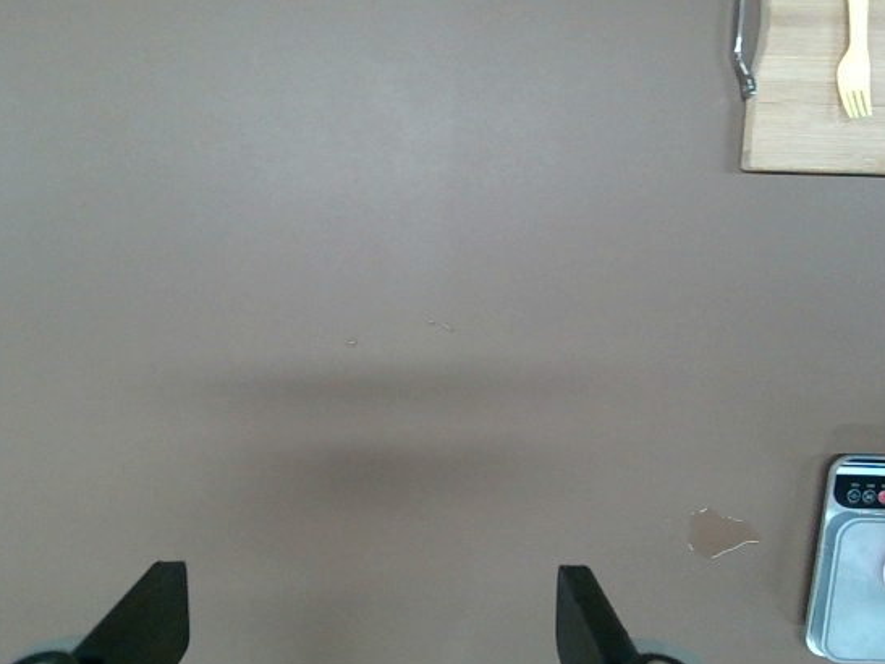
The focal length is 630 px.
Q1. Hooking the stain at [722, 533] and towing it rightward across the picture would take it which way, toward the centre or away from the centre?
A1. Away from the centre.

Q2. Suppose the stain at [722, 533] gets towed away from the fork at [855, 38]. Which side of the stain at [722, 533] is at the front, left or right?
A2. Left.

